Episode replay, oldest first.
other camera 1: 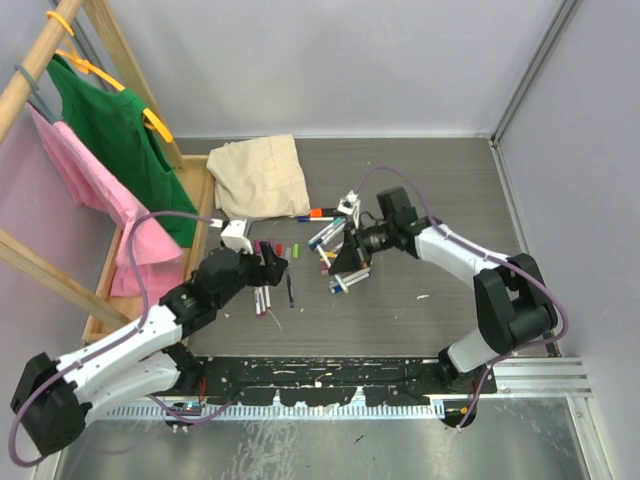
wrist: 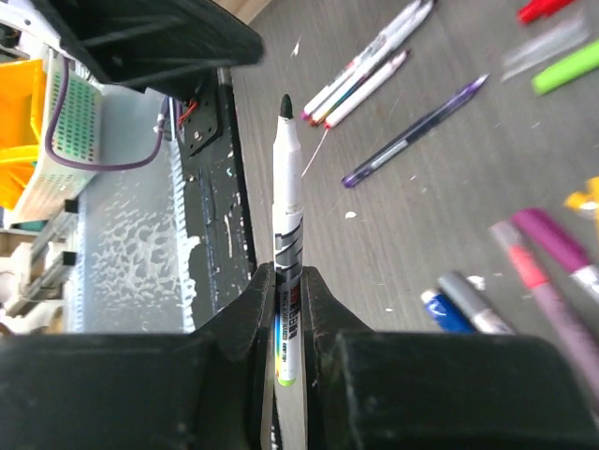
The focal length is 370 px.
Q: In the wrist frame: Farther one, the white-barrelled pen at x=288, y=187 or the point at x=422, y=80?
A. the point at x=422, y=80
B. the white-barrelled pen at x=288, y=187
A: A
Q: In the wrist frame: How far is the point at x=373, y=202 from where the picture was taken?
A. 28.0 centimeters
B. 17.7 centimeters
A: A
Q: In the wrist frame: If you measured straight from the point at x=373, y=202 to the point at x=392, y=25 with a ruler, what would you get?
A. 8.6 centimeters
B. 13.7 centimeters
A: B
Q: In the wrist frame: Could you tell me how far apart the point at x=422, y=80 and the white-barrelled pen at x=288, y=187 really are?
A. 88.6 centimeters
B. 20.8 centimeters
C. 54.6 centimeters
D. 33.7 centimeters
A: B
